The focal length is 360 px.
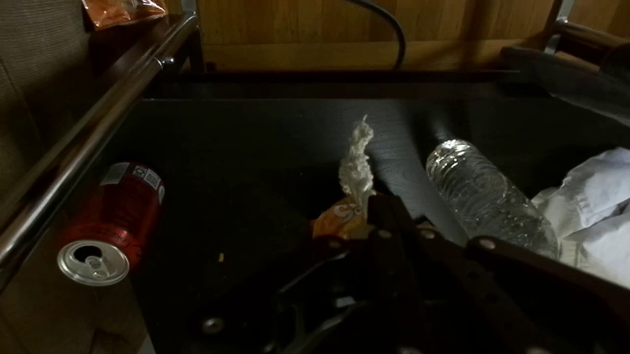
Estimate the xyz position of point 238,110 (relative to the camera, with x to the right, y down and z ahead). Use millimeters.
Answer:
(-81, -70, 373)

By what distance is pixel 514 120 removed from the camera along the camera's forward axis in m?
0.42

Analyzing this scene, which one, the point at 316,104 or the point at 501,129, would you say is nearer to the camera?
the point at 316,104

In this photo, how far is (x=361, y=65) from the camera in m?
0.80

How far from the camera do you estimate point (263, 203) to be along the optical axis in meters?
0.44

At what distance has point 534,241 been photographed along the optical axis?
11.89 inches

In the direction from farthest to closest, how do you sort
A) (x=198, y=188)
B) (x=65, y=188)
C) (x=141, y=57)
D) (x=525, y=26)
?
1. (x=525, y=26)
2. (x=198, y=188)
3. (x=141, y=57)
4. (x=65, y=188)

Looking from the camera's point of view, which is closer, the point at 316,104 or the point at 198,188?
the point at 316,104

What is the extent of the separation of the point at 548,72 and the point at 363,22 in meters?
0.42

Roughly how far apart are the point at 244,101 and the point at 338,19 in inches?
18.42

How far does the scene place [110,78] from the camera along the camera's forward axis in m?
0.41

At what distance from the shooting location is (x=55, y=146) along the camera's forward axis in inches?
8.86

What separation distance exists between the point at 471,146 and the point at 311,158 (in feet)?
0.60

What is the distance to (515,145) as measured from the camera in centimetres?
44.2

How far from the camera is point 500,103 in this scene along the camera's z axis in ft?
1.34

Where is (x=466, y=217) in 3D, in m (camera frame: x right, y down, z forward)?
(0.149, 0.039, 0.359)

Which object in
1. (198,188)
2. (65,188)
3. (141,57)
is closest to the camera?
(65,188)

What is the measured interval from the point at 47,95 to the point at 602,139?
752mm

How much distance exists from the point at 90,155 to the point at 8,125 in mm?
298

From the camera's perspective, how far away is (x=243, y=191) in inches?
16.83

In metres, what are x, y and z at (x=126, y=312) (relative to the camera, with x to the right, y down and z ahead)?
(-0.380, 0.268, 0.718)

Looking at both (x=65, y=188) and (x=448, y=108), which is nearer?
(x=65, y=188)

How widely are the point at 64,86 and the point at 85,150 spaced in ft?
1.45
